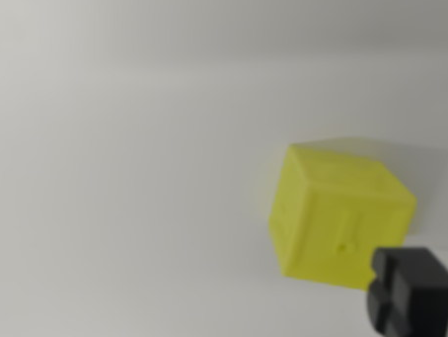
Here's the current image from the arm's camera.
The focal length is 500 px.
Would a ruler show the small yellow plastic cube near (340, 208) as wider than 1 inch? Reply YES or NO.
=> YES
